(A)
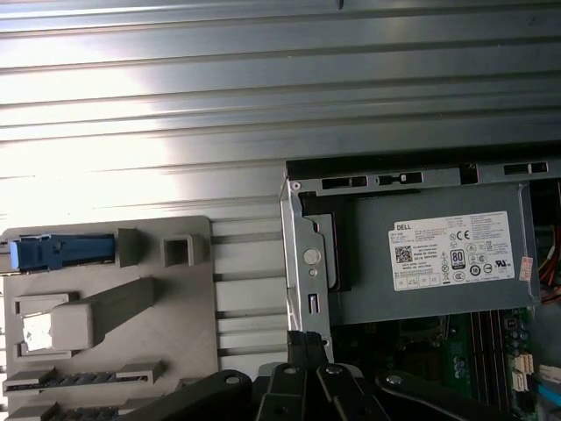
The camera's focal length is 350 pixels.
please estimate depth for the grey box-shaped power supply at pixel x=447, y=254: 21.6 cm.
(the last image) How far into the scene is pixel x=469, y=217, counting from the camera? 21.7 cm.
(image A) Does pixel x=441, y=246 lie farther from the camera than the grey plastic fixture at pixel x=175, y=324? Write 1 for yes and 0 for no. 0
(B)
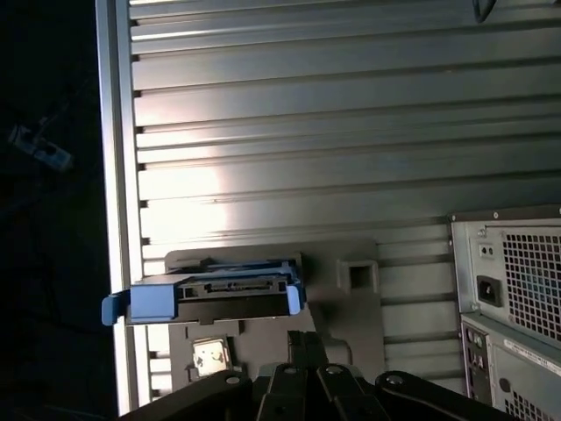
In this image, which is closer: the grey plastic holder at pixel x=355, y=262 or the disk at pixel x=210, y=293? The disk.
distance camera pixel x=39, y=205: 119.4 cm.
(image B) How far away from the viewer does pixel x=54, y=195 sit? 119.6 cm.
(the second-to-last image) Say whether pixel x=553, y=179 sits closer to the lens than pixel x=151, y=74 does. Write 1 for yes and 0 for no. 1
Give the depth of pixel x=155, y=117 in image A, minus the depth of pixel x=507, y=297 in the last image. 8.5 cm.
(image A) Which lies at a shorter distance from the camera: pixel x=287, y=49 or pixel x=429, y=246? Pixel x=429, y=246.
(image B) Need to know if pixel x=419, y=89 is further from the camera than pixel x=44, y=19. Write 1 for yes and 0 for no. 0
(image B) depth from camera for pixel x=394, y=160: 36.2 cm.
